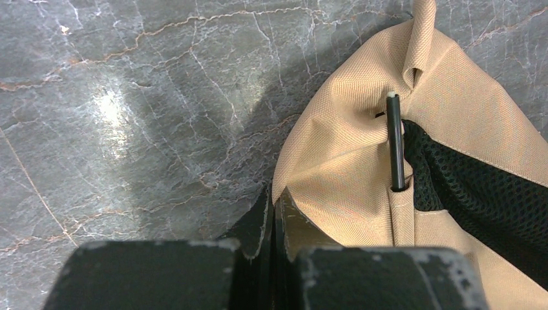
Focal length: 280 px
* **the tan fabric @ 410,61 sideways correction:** right: 6.3 cm
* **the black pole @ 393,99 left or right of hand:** right
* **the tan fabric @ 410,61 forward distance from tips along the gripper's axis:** 3.5 cm
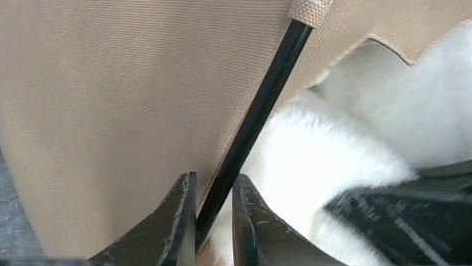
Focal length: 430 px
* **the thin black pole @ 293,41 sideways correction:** right: 2.0 cm
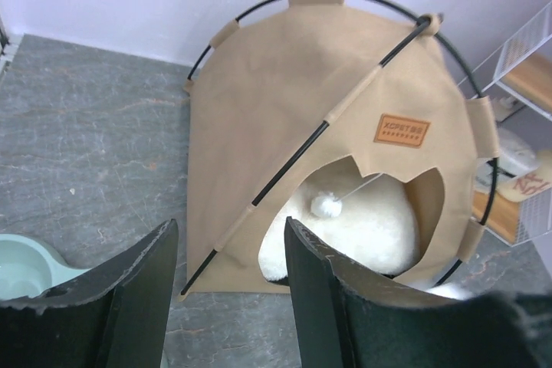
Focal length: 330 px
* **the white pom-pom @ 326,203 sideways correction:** right: 12.5 cm
